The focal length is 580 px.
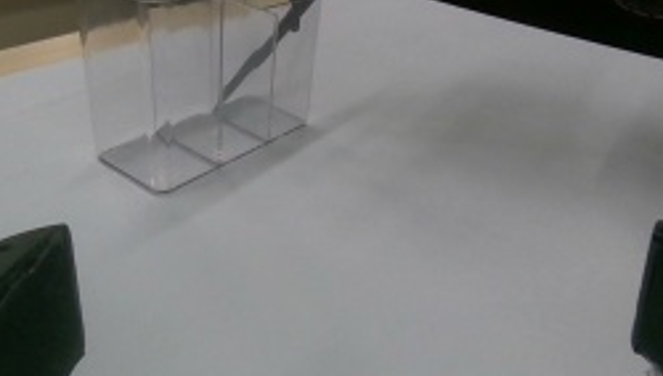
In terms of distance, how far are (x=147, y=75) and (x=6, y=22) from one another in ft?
4.836

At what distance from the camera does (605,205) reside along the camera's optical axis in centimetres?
34.2

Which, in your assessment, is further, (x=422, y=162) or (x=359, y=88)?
(x=359, y=88)

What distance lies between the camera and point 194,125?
294 mm

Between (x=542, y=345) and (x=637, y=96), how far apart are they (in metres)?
0.329

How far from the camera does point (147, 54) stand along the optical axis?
10.07 inches

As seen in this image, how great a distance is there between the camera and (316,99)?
42.1 centimetres

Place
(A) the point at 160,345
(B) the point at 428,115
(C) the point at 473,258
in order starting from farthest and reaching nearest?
(B) the point at 428,115
(C) the point at 473,258
(A) the point at 160,345

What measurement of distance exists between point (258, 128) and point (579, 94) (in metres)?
0.287

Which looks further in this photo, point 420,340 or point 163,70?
point 163,70

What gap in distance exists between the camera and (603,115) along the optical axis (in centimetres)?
45.1

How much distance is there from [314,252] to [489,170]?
0.465 feet

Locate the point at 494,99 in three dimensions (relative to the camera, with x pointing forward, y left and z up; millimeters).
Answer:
(455, -125, 69)

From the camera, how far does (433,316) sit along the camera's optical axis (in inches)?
9.72

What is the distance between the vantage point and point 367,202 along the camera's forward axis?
1.034ft

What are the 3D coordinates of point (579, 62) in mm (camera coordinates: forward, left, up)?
(549, -229, 117)

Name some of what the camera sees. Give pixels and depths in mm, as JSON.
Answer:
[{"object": "brush", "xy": [287, 14], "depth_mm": 317}]

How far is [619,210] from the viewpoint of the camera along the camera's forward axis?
340 millimetres
